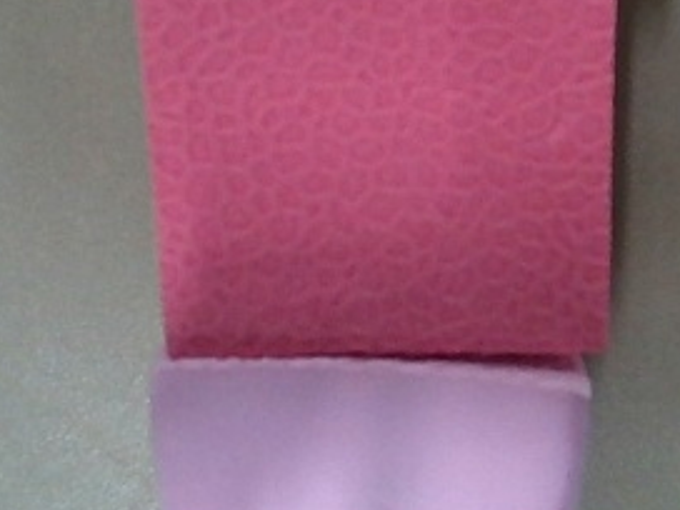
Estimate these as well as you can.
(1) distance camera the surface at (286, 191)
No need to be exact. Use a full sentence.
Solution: The surface at (286, 191) appears at a camera distance of 12 cm.
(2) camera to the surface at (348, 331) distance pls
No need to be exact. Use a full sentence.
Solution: The camera is separated from the surface at (348, 331) by 13 cm.
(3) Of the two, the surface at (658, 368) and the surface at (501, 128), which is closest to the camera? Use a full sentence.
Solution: Weighing the surface at (658, 368) against the surface at (501, 128) for camera distance, the nearer is the surface at (501, 128).
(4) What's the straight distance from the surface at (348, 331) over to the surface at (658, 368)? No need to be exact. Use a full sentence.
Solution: The direct distance between the surface at (348, 331) and the surface at (658, 368) works out to 9 cm.
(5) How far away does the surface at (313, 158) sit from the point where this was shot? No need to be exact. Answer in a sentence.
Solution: The camera's distance to the surface at (313, 158) comes out to 12 cm.
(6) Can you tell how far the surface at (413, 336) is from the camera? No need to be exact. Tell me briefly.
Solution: The depth of the surface at (413, 336) is 13 cm.
